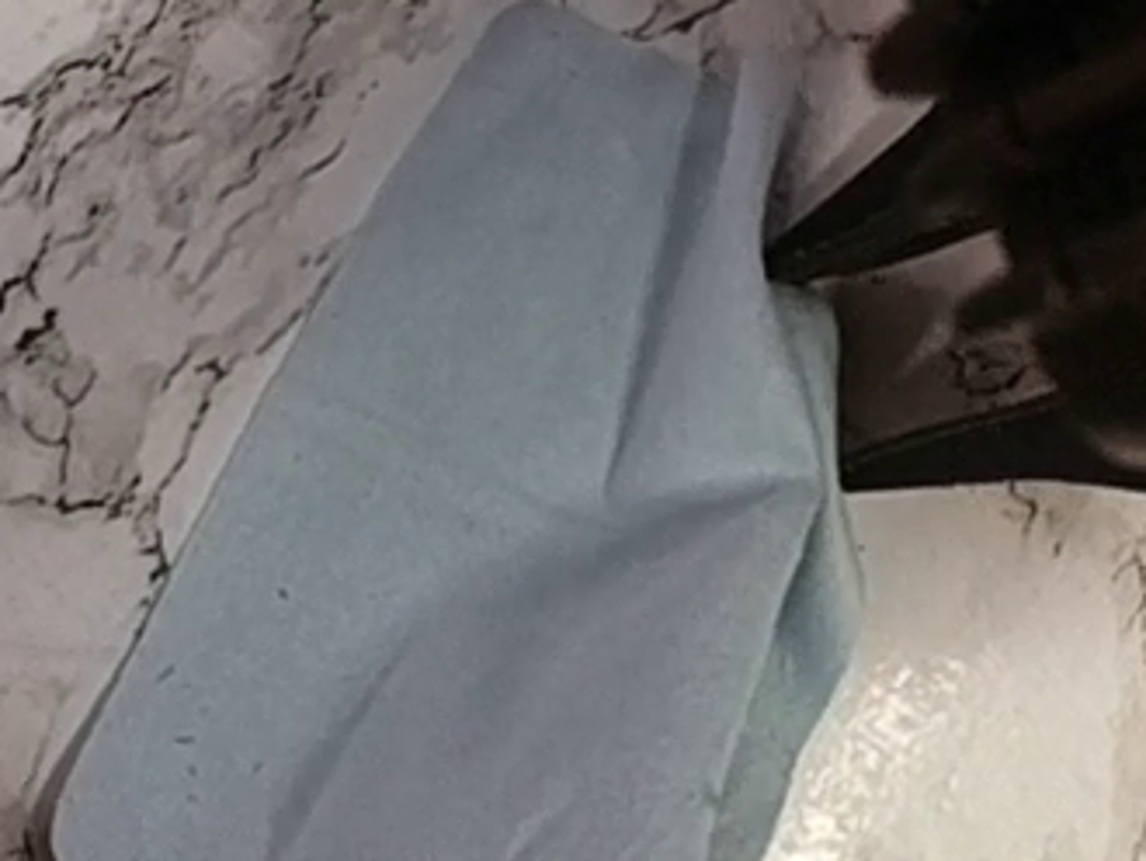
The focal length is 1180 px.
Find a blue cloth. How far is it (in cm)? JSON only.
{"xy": [453, 723], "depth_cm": 12.8}
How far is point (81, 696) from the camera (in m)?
0.126
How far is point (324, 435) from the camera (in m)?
0.141
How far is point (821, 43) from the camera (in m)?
0.176
